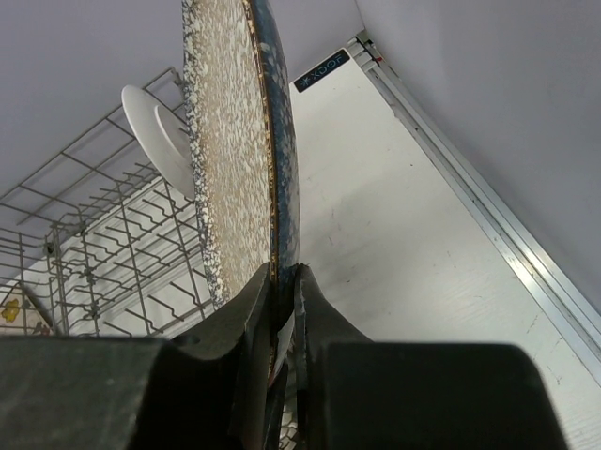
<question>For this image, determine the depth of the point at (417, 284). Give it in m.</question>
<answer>0.494 m</answer>
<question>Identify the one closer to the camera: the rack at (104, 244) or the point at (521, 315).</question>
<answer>the point at (521, 315)</answer>
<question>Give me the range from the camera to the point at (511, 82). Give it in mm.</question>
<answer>330 mm</answer>
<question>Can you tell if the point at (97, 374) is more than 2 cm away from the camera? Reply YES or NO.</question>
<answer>YES</answer>
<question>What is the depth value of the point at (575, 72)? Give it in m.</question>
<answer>0.253 m</answer>
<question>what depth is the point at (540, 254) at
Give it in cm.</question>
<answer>46.5 cm</answer>
